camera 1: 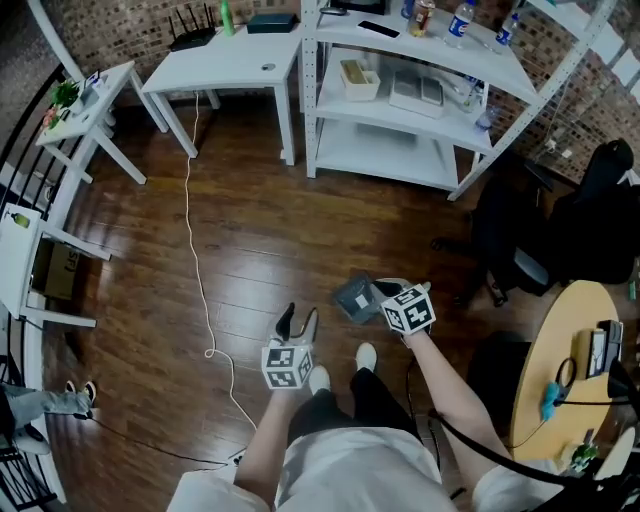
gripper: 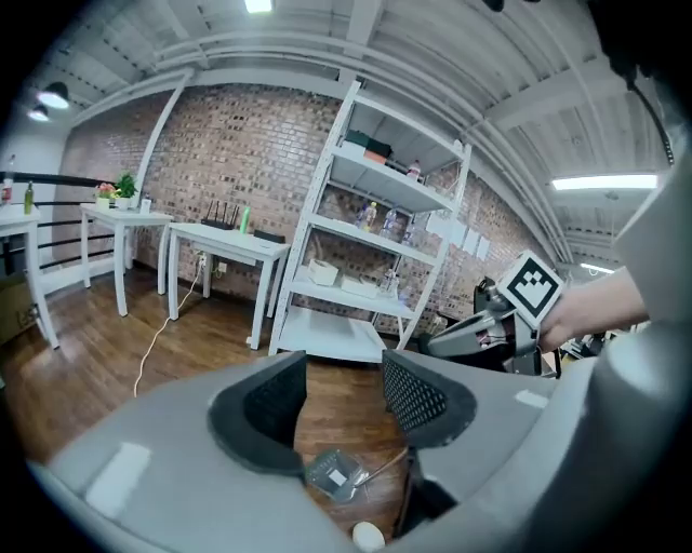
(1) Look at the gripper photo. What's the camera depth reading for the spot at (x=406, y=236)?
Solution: About 123 centimeters.
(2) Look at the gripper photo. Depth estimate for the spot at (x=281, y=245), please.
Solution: About 127 centimeters.
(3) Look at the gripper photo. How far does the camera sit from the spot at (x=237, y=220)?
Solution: About 134 centimeters.
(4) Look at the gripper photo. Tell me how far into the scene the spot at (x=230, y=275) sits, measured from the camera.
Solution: About 144 centimeters.
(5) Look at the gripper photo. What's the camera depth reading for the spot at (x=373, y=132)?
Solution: About 105 centimeters.
